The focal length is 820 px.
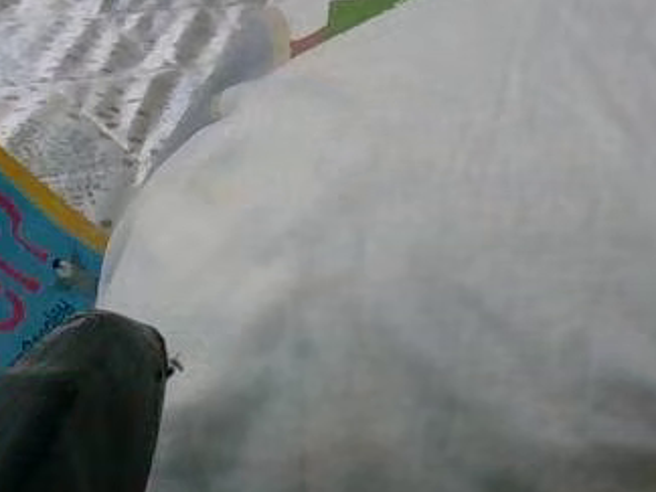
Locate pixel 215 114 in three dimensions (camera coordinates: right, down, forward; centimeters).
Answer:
(-3.8, -4.5, 28.6)

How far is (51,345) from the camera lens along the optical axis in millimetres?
85

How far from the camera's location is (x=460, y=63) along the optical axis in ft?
0.792

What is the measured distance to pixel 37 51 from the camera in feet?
1.832

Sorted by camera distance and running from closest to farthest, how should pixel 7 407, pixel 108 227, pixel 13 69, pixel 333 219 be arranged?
pixel 7 407, pixel 333 219, pixel 108 227, pixel 13 69

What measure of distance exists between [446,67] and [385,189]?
2.04 inches

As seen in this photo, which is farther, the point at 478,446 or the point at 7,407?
the point at 478,446

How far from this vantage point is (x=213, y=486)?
20.8 cm

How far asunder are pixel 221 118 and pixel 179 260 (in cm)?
7.0

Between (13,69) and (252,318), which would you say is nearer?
(252,318)

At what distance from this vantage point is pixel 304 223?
8.36 inches

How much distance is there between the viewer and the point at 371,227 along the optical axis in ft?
0.676

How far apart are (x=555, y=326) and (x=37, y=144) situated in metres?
0.346

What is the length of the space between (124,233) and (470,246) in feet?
0.374

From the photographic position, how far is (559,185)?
0.662 ft

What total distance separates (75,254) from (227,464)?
172 mm

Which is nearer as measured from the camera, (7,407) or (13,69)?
(7,407)

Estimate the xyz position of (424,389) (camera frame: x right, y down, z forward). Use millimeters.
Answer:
(23, 34, 192)

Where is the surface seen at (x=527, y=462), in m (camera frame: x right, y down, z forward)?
(0.046, 0.050, 0.187)

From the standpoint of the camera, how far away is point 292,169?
0.228 meters

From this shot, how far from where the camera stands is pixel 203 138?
10.52 inches

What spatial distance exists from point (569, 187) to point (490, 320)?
0.040 meters

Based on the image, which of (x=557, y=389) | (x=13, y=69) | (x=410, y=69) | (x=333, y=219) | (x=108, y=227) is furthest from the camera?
(x=13, y=69)
